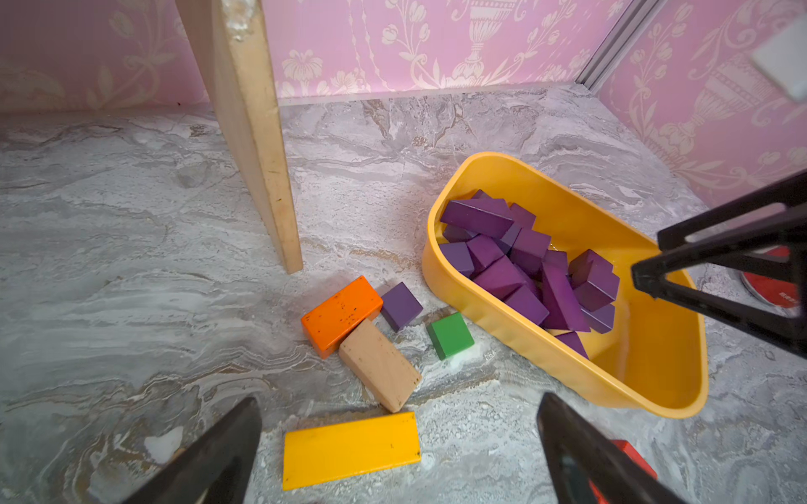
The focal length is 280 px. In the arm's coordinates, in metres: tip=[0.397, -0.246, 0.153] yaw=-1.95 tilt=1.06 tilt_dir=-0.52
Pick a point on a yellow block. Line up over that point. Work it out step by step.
Yellow block: pixel (352, 449)
Going straight down, the gripper lands at: (360, 426)
Offset right in the image ≈ -0.005 m
Offset up in the image ≈ -0.013 m
Image right, in the arm's axes = (cos(yaw), sin(yaw)) = (cos(-1.95), sin(-1.95)) = (-0.370, -0.929)
Image up, in the arm's axes = (-sin(yaw), cos(yaw)) = (0.929, -0.370)
Move = offset right × image right + offset up × image up = -0.005 × (-0.370, -0.929) + (-0.013) × (0.929, -0.370) = (-0.010, 0.009) m
Target = tip + move = (0.397, -0.246) + (-0.010, 0.009) = (0.387, -0.237) m
Length of the move = √((-0.010)² + 0.009²) = 0.013 m
Lined up to begin with (within 0.02 m)? 0.013 < 0.02, so yes
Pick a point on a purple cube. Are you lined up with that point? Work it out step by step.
Purple cube: pixel (401, 306)
Going straight down, the gripper lands at: (360, 426)
Offset right in the image ≈ 0.030 m
Offset up in the image ≈ 0.084 m
Image right, in the arm's axes = (cos(yaw), sin(yaw)) = (cos(-1.95), sin(-1.95)) = (-0.370, -0.929)
Image up, in the arm's axes = (-sin(yaw), cos(yaw)) = (0.929, -0.370)
Move = offset right × image right + offset up × image up = 0.030 × (-0.370, -0.929) + 0.084 × (0.929, -0.370) = (0.067, -0.059) m
Target = tip + move = (0.397, -0.246) + (0.067, -0.059) = (0.464, -0.305) m
Length of the move = √(0.067² + (-0.059)²) = 0.089 m
Lined up (within 0.02 m)? 0.089 ≥ 0.02, so no
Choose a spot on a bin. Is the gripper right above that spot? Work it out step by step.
Bin: pixel (655, 371)
Going straight down, the gripper lands at: (360, 426)
Offset right in the image ≈ 0.252 m
Offset up in the image ≈ 0.037 m
Image right, in the arm's axes = (cos(yaw), sin(yaw)) = (cos(-1.95), sin(-1.95)) = (-0.370, -0.929)
Image up, in the arm's axes = (-sin(yaw), cos(yaw)) = (0.929, -0.370)
Move = offset right × image right + offset up × image up = 0.252 × (-0.370, -0.929) + 0.037 × (0.929, -0.370) = (-0.059, -0.248) m
Target = tip + move = (0.397, -0.246) + (-0.059, -0.248) = (0.338, -0.494) m
Length of the move = √((-0.059)² + (-0.248)²) = 0.255 m
Lined up (within 0.02 m)? 0.255 ≥ 0.02, so no
